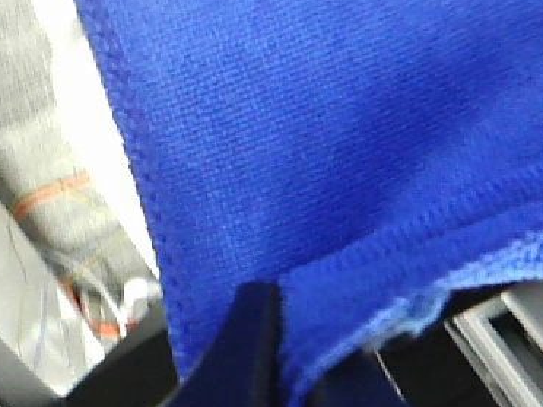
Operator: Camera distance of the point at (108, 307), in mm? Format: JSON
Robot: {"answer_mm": 1385}
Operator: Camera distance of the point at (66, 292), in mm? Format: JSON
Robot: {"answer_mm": 1334}
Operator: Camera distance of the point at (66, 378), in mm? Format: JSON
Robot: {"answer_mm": 1331}
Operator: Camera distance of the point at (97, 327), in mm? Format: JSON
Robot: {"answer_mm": 1414}
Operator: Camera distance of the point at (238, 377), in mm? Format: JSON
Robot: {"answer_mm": 88}
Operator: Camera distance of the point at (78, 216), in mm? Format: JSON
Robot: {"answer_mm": 1191}
